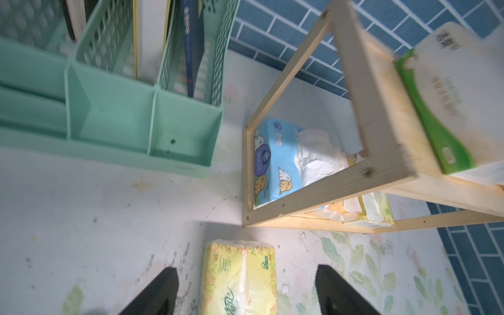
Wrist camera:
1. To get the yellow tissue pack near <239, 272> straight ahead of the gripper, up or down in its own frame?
down
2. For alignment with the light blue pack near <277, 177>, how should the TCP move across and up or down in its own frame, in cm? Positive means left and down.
-4.5, 3.9
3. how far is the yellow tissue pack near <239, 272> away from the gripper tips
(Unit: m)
0.146
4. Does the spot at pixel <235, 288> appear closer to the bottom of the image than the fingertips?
yes
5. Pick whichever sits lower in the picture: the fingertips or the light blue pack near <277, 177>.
the fingertips
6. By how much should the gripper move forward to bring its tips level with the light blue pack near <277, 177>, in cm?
16.0
